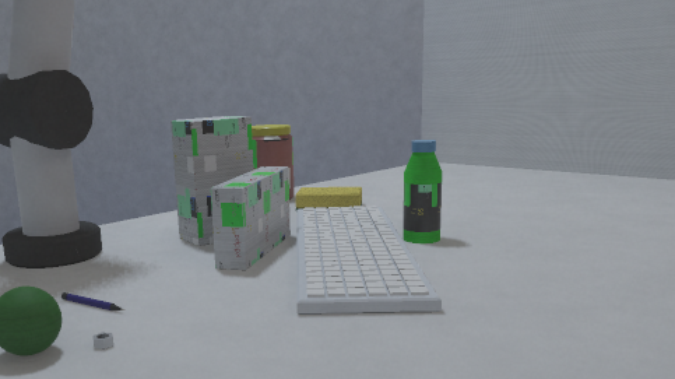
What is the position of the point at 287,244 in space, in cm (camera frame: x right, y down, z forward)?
(-6.8, 7.2, 86.2)

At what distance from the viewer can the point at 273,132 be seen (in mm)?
1128

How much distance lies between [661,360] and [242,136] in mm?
556

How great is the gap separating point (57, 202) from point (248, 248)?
0.813ft

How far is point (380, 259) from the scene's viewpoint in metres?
0.722

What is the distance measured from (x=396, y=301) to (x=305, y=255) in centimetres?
17.3

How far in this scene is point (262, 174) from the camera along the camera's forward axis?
0.830 metres

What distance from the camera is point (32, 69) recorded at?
75.0 cm

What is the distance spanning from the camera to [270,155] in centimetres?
113.0

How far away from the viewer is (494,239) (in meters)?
0.870

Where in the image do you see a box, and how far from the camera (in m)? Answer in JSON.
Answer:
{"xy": [207, 167], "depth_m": 0.850}

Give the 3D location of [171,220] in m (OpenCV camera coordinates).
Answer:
(-0.266, 0.048, 1.023)

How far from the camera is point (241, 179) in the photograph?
788 mm

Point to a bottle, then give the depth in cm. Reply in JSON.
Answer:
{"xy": [422, 195], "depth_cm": 84.4}

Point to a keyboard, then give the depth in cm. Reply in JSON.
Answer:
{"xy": [357, 265], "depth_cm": 71.1}

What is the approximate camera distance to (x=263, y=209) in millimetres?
797
